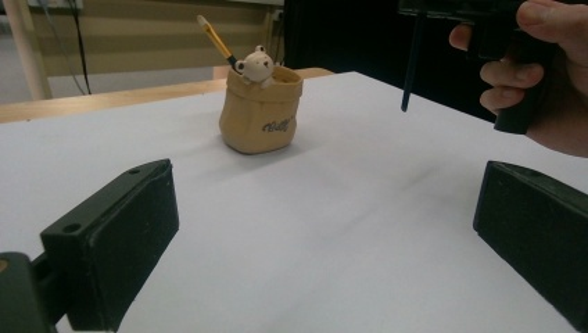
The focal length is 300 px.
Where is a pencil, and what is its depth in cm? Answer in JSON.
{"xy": [229, 54], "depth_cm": 29.2}
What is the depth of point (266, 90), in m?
0.284
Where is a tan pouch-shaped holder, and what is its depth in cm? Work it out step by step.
Position in the image: (258, 115)
Edges: (225, 103), (295, 115)
Span in the image = √((295 − 225)² + (115 − 103)²) = 71 px
Physical span ≈ 7.3 cm
Distance from the camera = focal length × physical span ÷ span in the image = 300 × 7.3 ÷ 71 = 30.8 cm
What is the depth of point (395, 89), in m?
0.625
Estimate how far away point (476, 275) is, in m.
0.228
